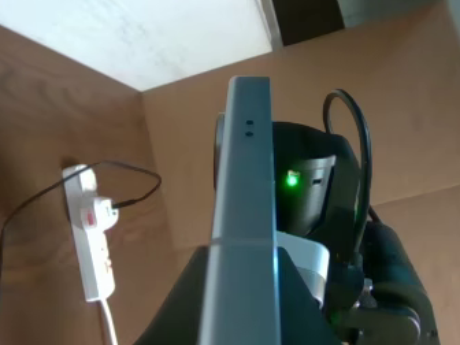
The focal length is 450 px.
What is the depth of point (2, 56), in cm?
62.0
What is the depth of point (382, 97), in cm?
99.5
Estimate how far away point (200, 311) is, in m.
0.067
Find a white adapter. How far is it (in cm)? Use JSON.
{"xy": [91, 210], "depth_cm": 66.5}
